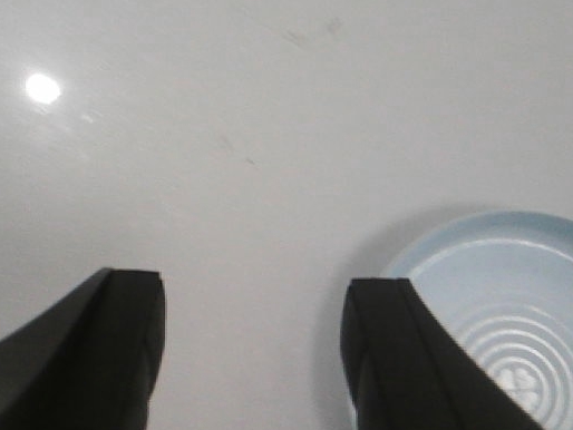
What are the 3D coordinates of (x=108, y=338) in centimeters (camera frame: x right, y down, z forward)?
(-3.0, 2.1, 9.2)

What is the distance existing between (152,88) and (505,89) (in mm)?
199

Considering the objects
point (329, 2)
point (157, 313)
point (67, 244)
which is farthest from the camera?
point (329, 2)

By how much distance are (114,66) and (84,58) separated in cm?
1.8

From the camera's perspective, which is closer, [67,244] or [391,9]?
[67,244]

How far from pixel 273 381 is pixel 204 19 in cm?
20.3

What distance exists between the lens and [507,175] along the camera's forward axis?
0.308 metres

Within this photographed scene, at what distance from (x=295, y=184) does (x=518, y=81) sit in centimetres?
14.0

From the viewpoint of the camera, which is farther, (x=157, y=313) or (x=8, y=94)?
(x=8, y=94)

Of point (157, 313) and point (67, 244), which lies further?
point (67, 244)

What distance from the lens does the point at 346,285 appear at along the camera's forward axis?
0.296m

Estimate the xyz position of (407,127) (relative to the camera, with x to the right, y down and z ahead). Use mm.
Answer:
(68, -49, 307)

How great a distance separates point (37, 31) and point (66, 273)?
0.450 feet

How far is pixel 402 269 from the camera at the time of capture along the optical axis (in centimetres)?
29.7

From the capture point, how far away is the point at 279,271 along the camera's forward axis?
0.295 metres

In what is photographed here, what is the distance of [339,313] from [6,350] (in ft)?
0.744

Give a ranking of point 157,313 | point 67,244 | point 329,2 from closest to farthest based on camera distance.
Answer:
point 157,313
point 67,244
point 329,2

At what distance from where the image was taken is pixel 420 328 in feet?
0.321

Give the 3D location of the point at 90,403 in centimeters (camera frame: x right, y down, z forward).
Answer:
(-2.7, 2.6, 7.7)

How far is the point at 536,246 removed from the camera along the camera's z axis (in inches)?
11.95

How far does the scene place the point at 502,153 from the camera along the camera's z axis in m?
0.309

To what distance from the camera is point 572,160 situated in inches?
12.24

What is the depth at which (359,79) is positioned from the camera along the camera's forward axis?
12.16 inches
